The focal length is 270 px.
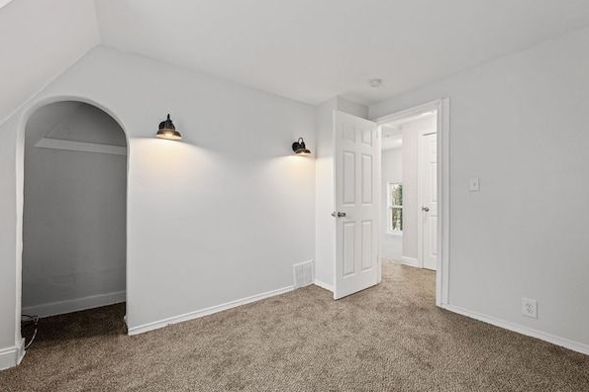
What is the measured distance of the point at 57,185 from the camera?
106 inches

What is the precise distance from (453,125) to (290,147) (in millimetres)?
1738

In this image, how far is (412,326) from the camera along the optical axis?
230cm

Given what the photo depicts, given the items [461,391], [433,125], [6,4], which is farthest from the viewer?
[433,125]

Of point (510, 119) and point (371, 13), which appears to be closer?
point (371, 13)

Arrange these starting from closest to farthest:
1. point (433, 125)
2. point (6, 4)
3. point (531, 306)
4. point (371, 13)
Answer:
point (6, 4) < point (371, 13) < point (531, 306) < point (433, 125)

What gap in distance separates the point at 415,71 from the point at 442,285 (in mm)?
2131

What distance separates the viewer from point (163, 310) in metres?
2.37

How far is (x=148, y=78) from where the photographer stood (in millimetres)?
2370

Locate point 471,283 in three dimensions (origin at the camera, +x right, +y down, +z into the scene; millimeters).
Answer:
(1670, 827, 2495)

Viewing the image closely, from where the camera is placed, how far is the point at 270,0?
170cm

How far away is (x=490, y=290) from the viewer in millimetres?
2372

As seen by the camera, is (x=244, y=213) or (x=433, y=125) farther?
(x=433, y=125)

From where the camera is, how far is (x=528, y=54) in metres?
2.19

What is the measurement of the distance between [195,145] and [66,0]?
4.06 ft

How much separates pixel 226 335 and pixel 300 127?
2403mm

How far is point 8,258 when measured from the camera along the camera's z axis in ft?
5.98

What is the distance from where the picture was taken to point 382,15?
71.6 inches

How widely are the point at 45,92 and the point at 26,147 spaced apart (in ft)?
3.09

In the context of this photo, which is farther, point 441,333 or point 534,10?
point 441,333

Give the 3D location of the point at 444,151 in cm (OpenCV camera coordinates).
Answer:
(151, -44, 268)

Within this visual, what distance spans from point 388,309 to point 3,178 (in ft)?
10.6

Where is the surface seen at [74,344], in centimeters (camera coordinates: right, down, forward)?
(-166, 113, 205)
